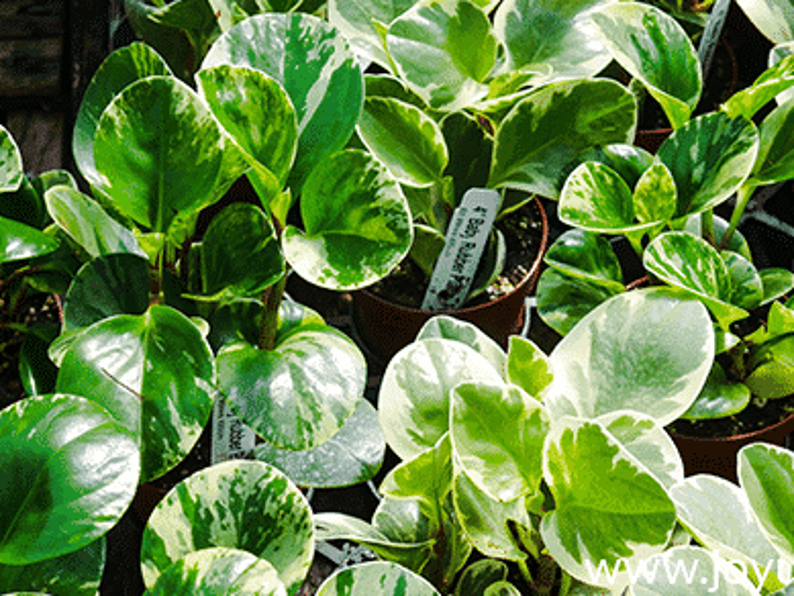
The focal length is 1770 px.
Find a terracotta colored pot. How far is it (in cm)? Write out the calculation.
Pixel: (409, 321)
Edge pixels: (358, 335), (533, 282)
Apparent size = √((533 − 358)² + (335 − 282)²) = 183 px
Actual size ≈ 10.3 cm
Depth = focal length × actual size / apparent size = 1770 × 10.3 / 183 = 99.6 cm
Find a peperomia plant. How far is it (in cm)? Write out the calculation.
Pixel: (239, 247)
Edge pixels: (174, 464), (247, 19)
Apparent size = √((247 − 174)² + (464 − 19)²) = 451 px
Actual size ≈ 21.6 cm
Depth = focal length × actual size / apparent size = 1770 × 21.6 / 451 = 84.8 cm
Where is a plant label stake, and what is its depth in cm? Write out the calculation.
Pixel: (462, 250)
Edge pixels: (437, 309), (486, 190)
Apparent size = √((486 − 437)² + (309 − 190)²) = 129 px
Actual size ≈ 6.9 cm
Depth = focal length × actual size / apparent size = 1770 × 6.9 / 129 = 94.7 cm
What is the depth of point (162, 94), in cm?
83.4
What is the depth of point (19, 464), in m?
0.770
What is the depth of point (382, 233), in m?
0.837
